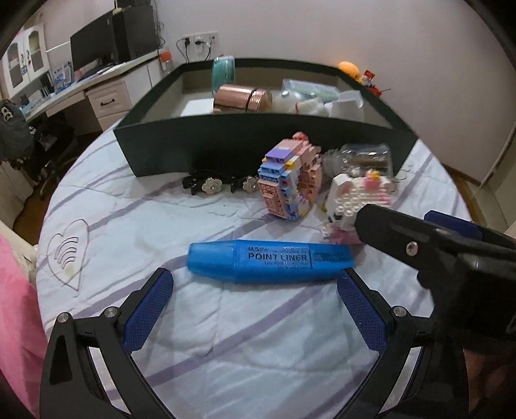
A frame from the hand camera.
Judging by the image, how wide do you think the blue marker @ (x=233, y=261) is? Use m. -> 0.025 metres
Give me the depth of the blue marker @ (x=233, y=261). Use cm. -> 10.8 centimetres
